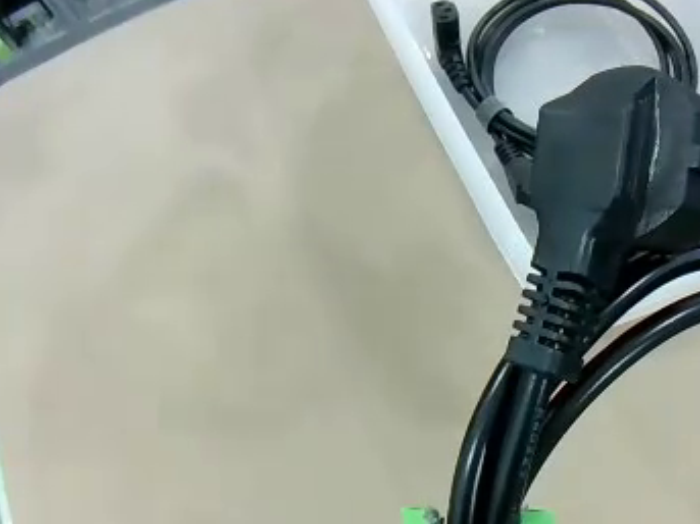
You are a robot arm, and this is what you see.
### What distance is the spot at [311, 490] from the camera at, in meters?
Approximately 0.420m.

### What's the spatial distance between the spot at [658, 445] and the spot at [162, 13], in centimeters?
Estimated: 49.5cm.

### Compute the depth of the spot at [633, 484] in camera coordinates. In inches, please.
Its depth is about 15.1in.

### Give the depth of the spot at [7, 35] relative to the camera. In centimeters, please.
Somewhere near 166.6cm.

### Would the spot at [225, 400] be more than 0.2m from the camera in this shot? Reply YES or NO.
YES.

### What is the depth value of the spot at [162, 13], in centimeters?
It's 57.8cm away.

